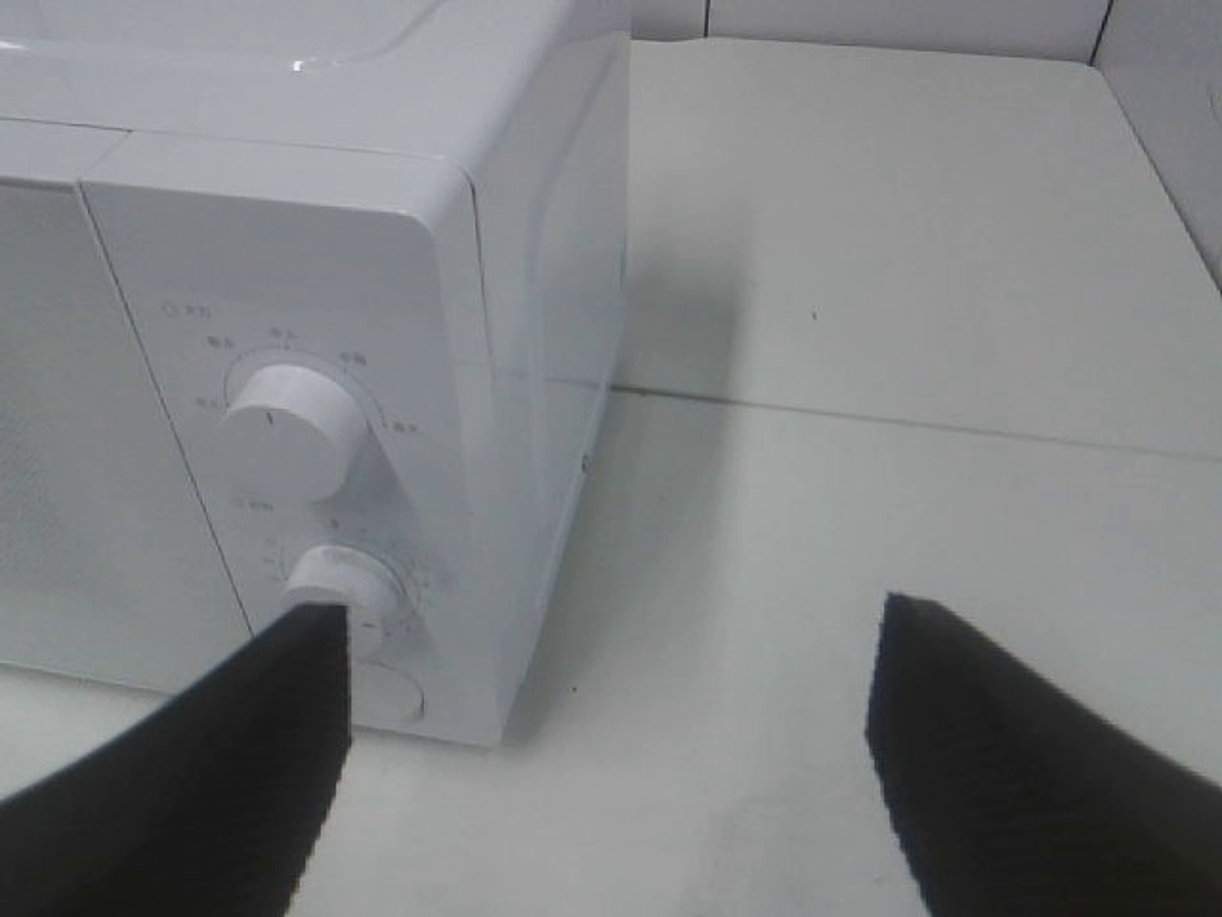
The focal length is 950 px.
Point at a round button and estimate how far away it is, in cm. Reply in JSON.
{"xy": [294, 430], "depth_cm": 26.0}
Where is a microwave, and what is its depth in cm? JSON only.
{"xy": [312, 237], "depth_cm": 24.0}
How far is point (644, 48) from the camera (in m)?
1.001
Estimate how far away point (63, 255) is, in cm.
25.8
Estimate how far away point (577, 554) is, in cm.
47.9
